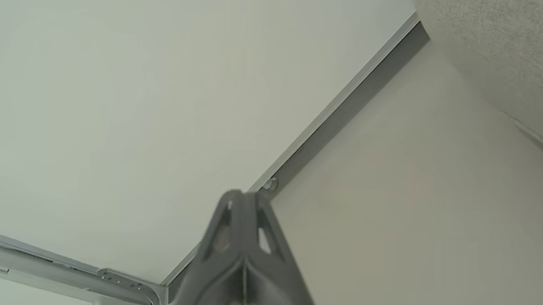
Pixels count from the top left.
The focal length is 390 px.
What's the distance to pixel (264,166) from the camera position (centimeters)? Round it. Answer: Around 81 centimeters.
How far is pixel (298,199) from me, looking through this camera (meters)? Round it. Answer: Around 0.82 meters.
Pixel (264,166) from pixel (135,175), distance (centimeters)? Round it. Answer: Around 26 centimeters.
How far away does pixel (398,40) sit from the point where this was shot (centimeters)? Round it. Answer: Around 71 centimeters.
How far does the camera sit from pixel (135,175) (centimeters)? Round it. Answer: Around 75 centimeters.
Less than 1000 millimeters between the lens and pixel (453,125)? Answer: Yep.
